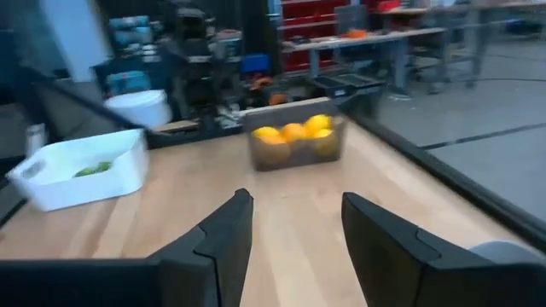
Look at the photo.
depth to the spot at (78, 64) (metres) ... 3.30
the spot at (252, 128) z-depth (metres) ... 0.63
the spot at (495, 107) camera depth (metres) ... 2.85
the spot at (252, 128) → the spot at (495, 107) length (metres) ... 3.26
